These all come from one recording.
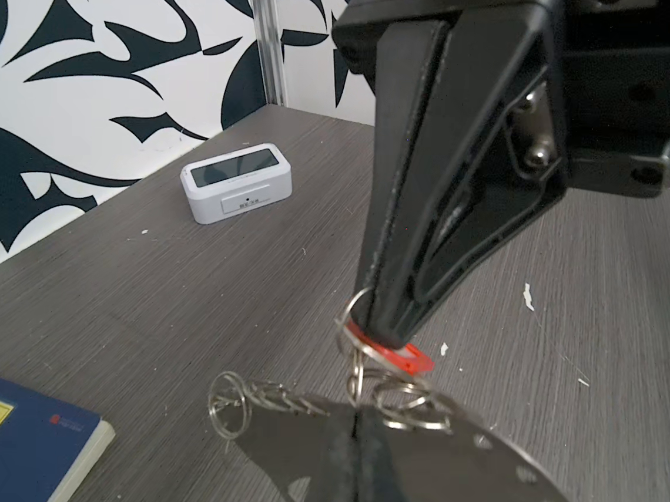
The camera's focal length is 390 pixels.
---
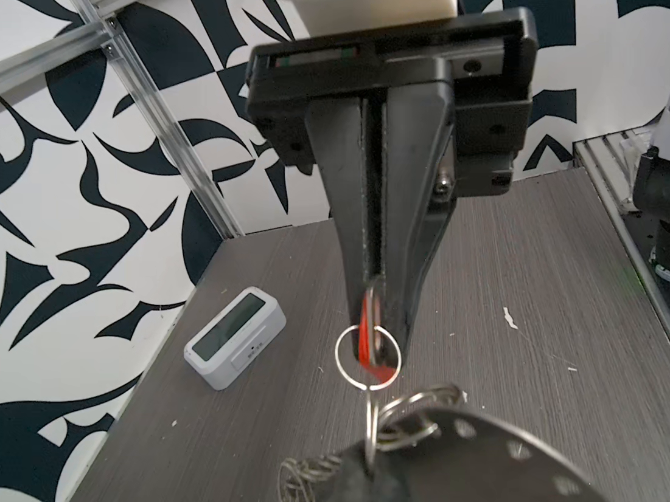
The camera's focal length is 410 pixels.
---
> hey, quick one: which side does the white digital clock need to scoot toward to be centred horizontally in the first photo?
Right.
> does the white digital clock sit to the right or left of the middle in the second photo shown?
Left.
